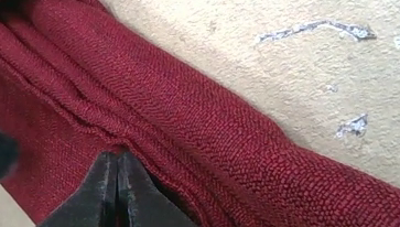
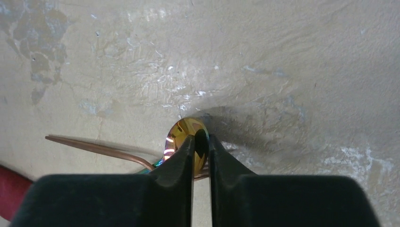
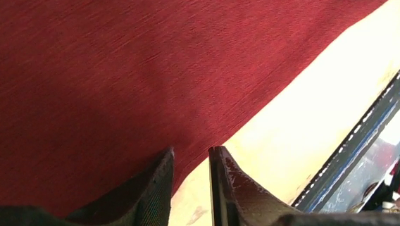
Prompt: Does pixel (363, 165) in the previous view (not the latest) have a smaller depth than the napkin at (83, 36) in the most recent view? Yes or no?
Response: no

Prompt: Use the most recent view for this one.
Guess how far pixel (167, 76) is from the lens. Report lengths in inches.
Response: around 4.9 in

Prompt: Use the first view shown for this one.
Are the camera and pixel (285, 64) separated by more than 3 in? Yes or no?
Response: yes

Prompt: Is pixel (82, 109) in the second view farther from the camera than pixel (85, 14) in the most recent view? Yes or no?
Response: yes

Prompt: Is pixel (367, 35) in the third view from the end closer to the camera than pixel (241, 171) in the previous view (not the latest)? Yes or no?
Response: no

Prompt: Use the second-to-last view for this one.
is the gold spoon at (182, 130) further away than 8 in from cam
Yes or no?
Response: no

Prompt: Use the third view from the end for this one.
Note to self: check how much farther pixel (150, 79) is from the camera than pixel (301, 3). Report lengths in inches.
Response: around 0.9 in

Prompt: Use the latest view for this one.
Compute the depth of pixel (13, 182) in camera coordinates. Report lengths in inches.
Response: around 4.1 in

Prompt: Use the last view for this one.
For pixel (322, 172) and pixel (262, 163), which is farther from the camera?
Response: pixel (322, 172)

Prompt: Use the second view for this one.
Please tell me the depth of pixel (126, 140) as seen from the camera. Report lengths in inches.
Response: around 7.5 in

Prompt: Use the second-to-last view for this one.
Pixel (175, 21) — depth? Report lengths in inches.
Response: around 5.5 in

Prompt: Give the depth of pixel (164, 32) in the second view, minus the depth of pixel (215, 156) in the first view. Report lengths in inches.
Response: 0.8 in

